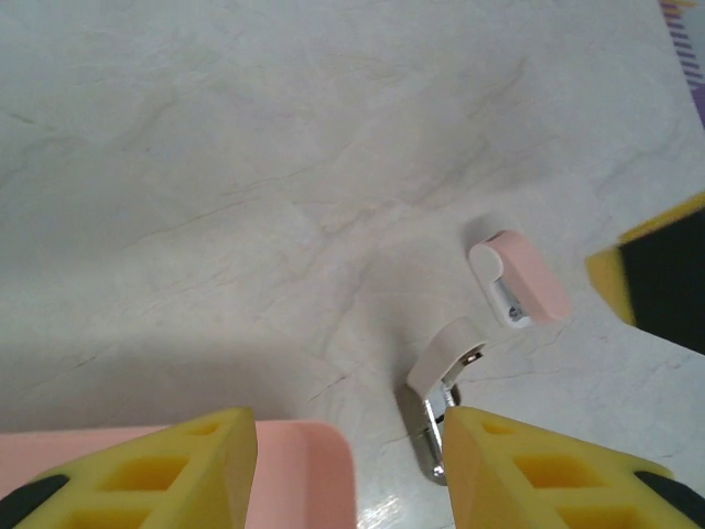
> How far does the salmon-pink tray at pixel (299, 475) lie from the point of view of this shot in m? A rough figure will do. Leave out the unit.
0.22
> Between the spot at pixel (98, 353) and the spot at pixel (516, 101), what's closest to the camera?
spot at pixel (98, 353)
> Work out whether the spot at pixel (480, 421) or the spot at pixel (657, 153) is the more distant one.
spot at pixel (657, 153)
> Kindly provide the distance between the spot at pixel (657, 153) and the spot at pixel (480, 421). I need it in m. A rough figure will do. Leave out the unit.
0.45
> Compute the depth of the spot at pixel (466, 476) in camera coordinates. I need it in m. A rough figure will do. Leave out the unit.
0.08
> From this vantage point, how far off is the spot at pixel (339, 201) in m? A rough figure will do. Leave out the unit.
0.26
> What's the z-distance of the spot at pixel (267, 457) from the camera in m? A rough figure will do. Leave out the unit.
0.22
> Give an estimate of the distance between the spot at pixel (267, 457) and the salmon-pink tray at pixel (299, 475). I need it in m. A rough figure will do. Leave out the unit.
0.02
